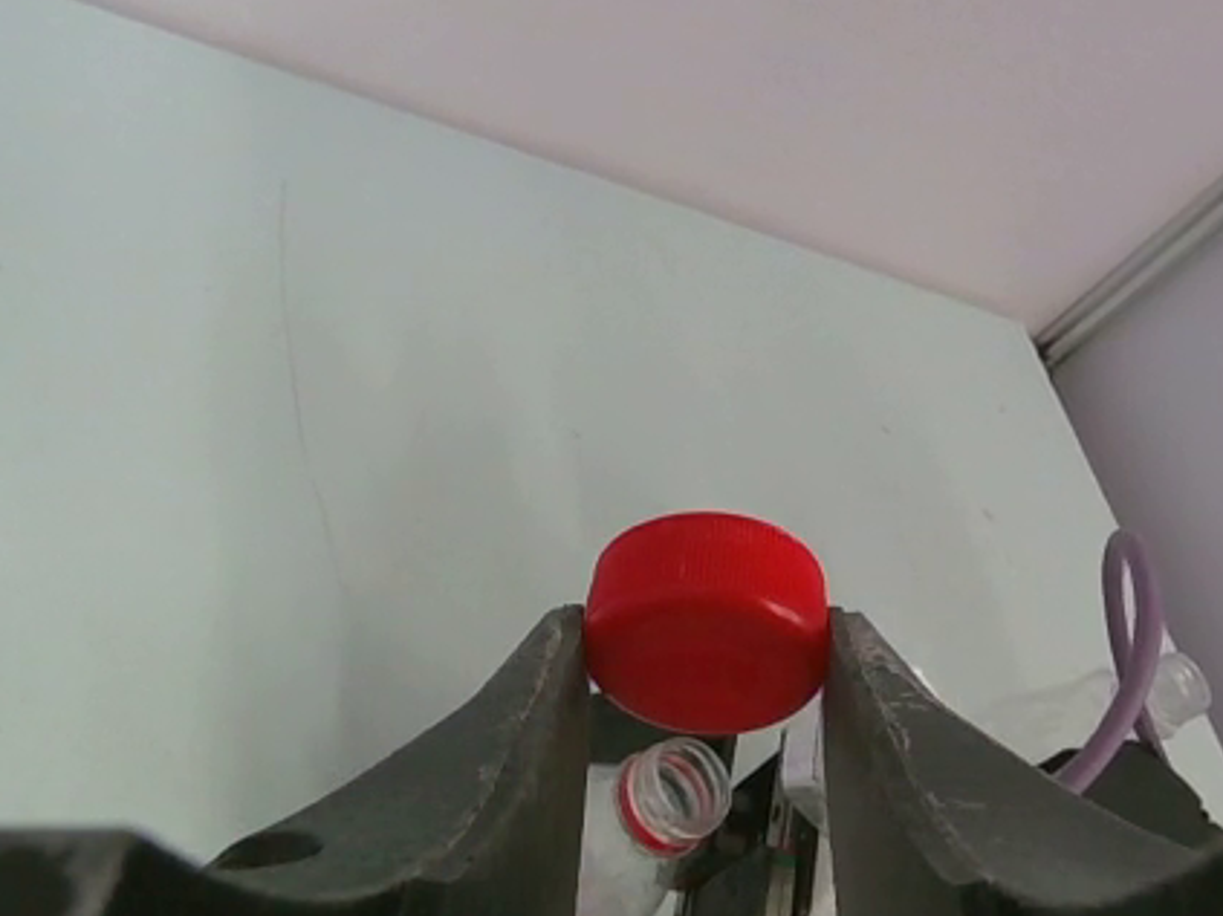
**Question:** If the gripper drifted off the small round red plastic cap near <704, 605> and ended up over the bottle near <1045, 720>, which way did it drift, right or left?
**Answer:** right

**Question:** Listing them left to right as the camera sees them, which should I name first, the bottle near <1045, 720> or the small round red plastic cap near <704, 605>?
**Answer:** the small round red plastic cap

